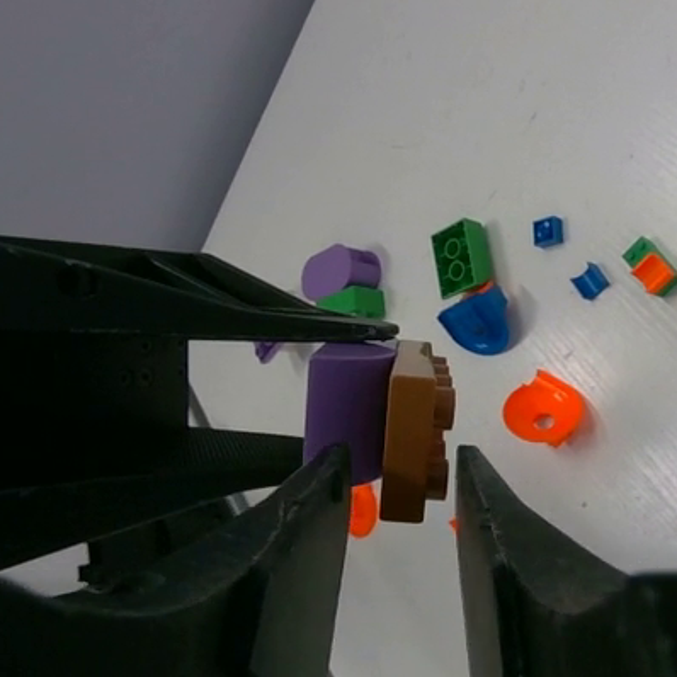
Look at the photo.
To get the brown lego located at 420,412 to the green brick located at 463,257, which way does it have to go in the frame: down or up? up
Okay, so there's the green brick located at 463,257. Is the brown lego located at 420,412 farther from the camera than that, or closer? closer
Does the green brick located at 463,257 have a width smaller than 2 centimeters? no
